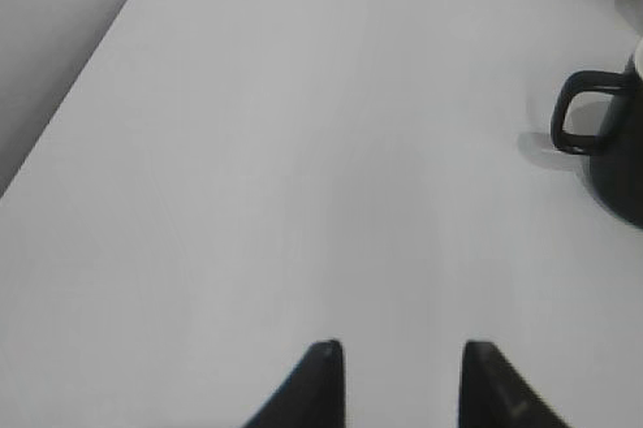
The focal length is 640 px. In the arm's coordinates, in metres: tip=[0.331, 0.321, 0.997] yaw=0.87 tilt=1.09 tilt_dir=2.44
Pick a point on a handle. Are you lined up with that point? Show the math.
Handle: pixel (607, 82)
Spot straight below the gripper: below the image
Gap right in the image ≈ 0.115 m
Gap up in the image ≈ 0.229 m
Image right, in the arm's axes = (cos(yaw), sin(yaw)) = (cos(0.87), sin(0.87)) = (0.645, 0.764)
Image up, in the arm's axes = (-sin(yaw), cos(yaw)) = (-0.764, 0.645)
Move = gap right × image right + gap up × image up = 0.115 × (0.645, 0.764) + 0.229 × (-0.764, 0.645) = (-0.101, 0.236) m
New position = tip + move = (0.331, 0.321) + (-0.101, 0.236) = (0.230, 0.557) m
Length of the move = √((-0.101)² + 0.236²) = 0.257 m
Lined up (within 0.02 m)? 0.257 ≥ 0.02, so no
